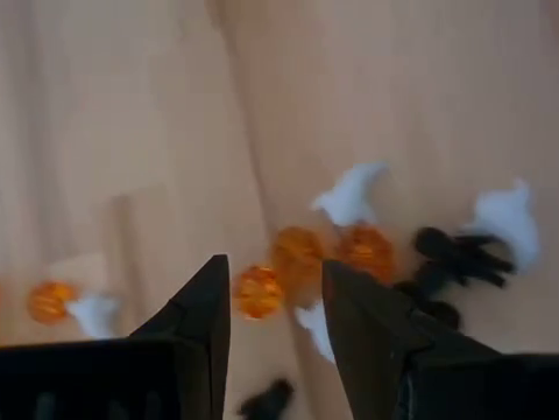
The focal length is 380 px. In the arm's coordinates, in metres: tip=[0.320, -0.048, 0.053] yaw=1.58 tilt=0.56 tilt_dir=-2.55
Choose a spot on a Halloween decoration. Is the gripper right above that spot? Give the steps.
Halloween decoration: pixel (274, 400)
Spot straight below the gripper: (329, 271)
Gap right in the image: about -0.023 m
Gap up in the image: about -0.054 m
Image right, in the arm's axes = (cos(yaw), sin(yaw)) = (cos(1.58), sin(1.58)) = (-0.009, 1.000)
Image up, in the arm's axes = (-sin(yaw), cos(yaw)) = (-1.000, -0.009)
Move = gap right * image right + gap up * image up = -0.023 * (-0.009, 1.000) + (-0.054) * (-1.000, -0.009) = (0.054, -0.023) m
New position = tip + move = (0.320, -0.048) + (0.054, -0.023) = (0.374, -0.071) m
Length of the move = sqrt(0.054^2 + (-0.023)^2) = 0.059 m
Lined up (within 0.02 m)? 0.059 >= 0.02, so no
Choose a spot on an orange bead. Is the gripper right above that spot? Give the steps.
Orange bead: pixel (48, 298)
Spot straight below the gripper: (329, 271)
Gap right in the image: about -0.147 m
Gap up in the image: about -0.015 m
Image right, in the arm's axes = (cos(yaw), sin(yaw)) = (cos(1.58), sin(1.58)) = (-0.009, 1.000)
Image up, in the arm's axes = (-sin(yaw), cos(yaw)) = (-1.000, -0.009)
Move = gap right * image right + gap up * image up = -0.147 * (-0.009, 1.000) + (-0.015) * (-1.000, -0.009) = (0.016, -0.147) m
New position = tip + move = (0.320, -0.048) + (0.016, -0.147) = (0.336, -0.195) m
Length of the move = sqrt(0.016^2 + (-0.147)^2) = 0.148 m
Lined up (within 0.02 m)? 0.148 >= 0.02, so no
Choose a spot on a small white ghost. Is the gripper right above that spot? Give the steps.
Small white ghost: pixel (344, 203)
Spot straight below the gripper: (329, 271)
Gap right in the image: about 0.008 m
Gap up in the image: about 0.028 m
Image right, in the arm's axes = (cos(yaw), sin(yaw)) = (cos(1.58), sin(1.58)) = (-0.009, 1.000)
Image up, in the arm's axes = (-sin(yaw), cos(yaw)) = (-1.000, -0.009)
Move = gap right * image right + gap up * image up = 0.008 * (-0.009, 1.000) + 0.028 * (-1.000, -0.009) = (-0.028, 0.008) m
New position = tip + move = (0.320, -0.048) + (-0.028, 0.008) = (0.292, -0.040) m
Length of the move = sqrt((-0.028)^2 + 0.008^2) = 0.029 m
Lined up (within 0.02 m)? 0.029 >= 0.02, so no
